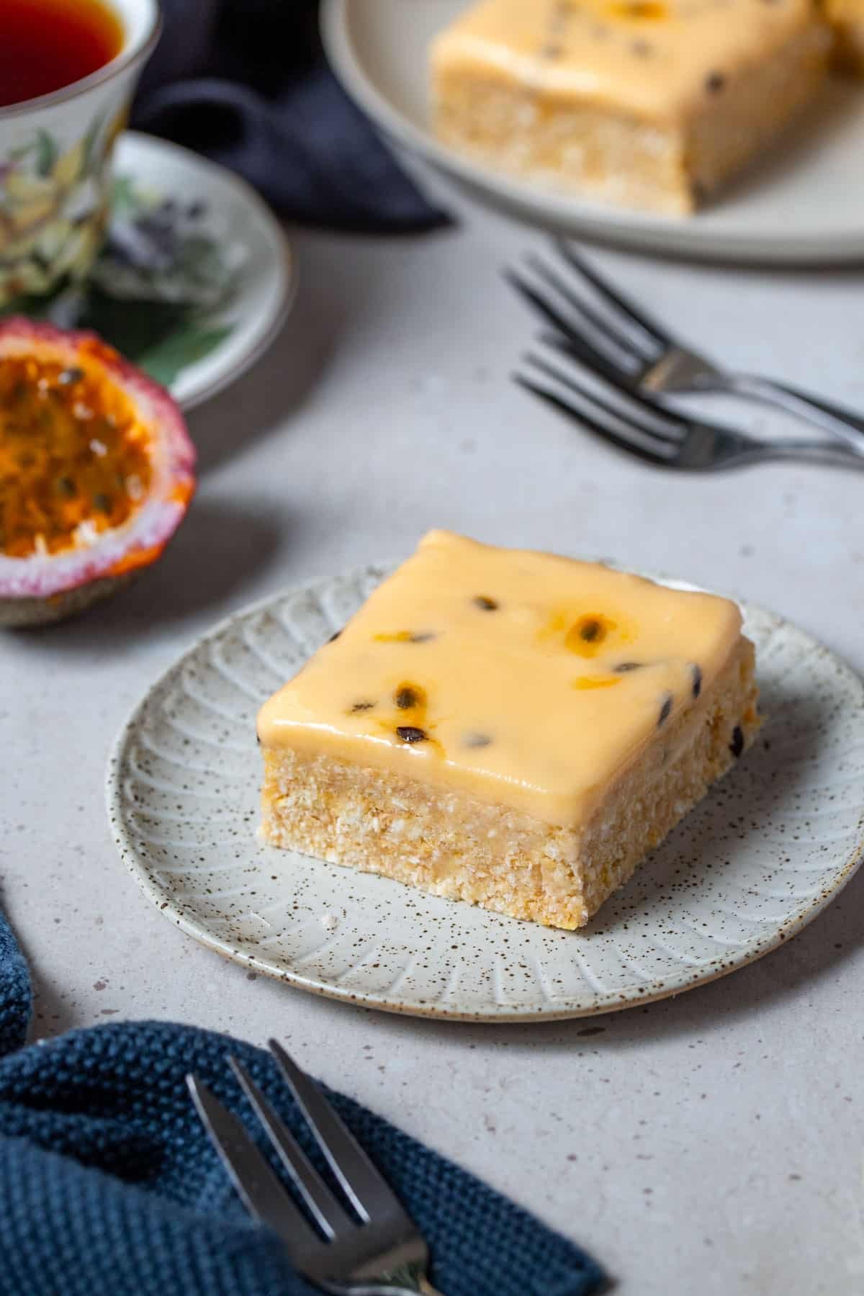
Depth of the white ceramic plate near 241,230 from the viewer, in centimeters? -> 60.9
Camera-to-fork tine near 340,1146 range, in centimeters? -> 38.0
Along the viewing direction, how far away is point 766,724, in centimeters? -> 45.5
Would you say point 857,466 sits under 24 cm away from the camera? -> no
how far apart the white ceramic plate near 241,230 and the fork tine near 340,1146
Answer in centimeters. -> 29.1
